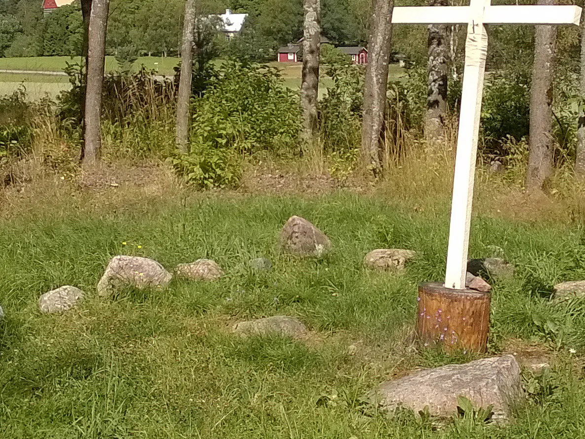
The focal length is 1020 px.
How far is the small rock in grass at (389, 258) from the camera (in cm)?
751.2
